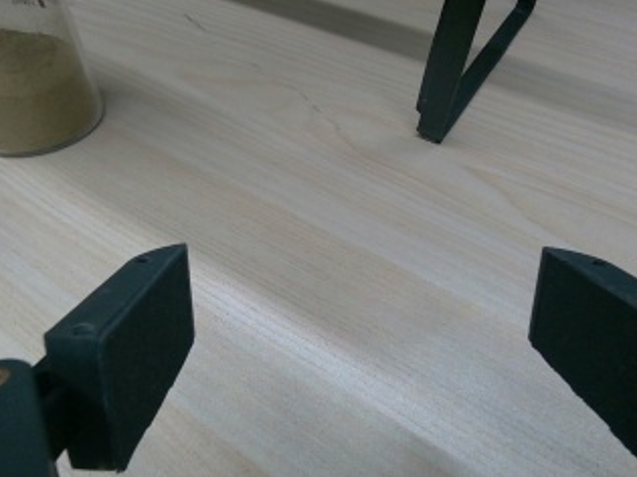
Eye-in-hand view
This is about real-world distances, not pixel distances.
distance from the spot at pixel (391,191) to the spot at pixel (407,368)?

About 0.048 meters.

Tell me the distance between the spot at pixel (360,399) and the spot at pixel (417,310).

About 0.022 meters.

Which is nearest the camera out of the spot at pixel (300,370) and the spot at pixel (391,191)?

The spot at pixel (300,370).

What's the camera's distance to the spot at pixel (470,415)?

About 0.075 meters.

